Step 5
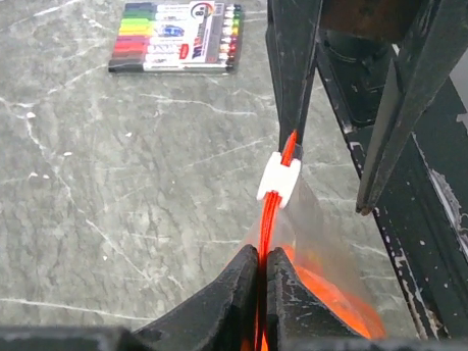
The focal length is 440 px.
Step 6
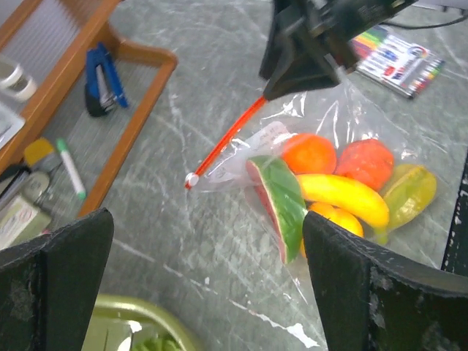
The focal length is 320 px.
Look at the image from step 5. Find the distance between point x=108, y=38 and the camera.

About 55.2 centimeters.

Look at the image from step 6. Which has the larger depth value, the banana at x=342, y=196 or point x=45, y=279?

The banana at x=342, y=196.

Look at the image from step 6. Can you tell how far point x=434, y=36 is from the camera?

The camera is 55.4 centimeters from point x=434, y=36.

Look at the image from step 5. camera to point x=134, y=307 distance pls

It's roughly 39.3 centimeters from the lens.

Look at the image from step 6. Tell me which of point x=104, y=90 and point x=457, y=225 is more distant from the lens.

Point x=104, y=90 is deeper.

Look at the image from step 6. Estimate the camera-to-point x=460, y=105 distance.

48.9 centimeters or so.

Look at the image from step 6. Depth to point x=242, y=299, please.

39.6 centimeters, roughly.

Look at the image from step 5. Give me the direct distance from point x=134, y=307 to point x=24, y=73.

Best guess: 32.2 centimeters.

